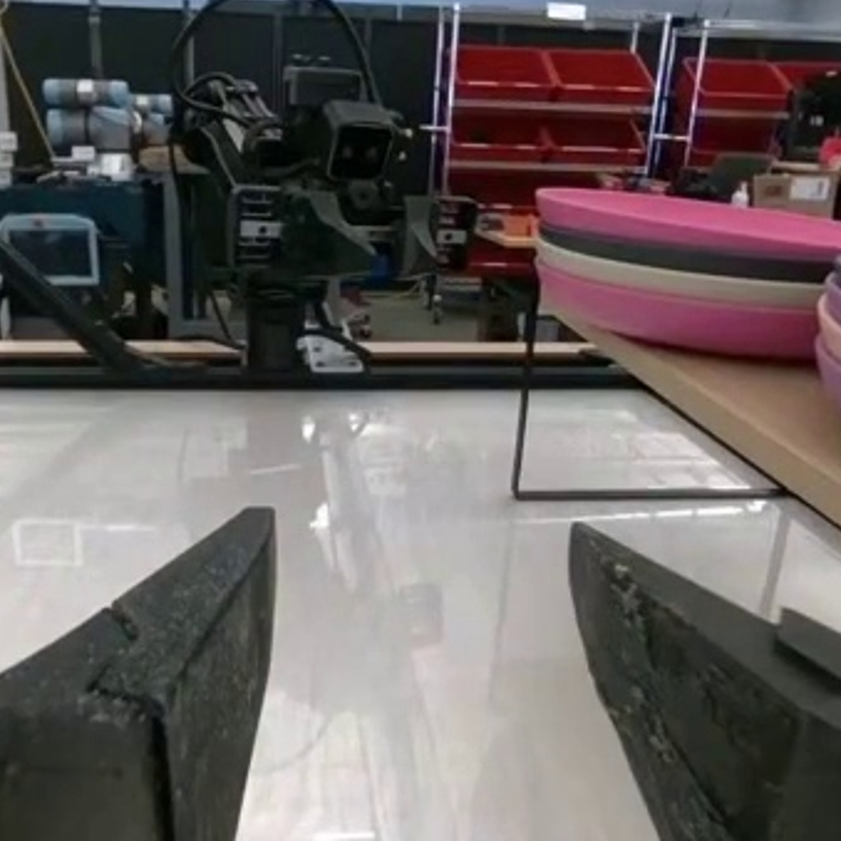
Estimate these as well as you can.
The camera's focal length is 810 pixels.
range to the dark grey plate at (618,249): 0.331 m
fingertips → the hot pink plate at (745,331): 0.258 m
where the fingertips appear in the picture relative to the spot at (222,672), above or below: Above
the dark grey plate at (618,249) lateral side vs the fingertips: Right
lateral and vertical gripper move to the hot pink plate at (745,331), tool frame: Right 0.150 m, then down 0.030 m
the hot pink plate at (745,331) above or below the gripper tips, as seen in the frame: Above
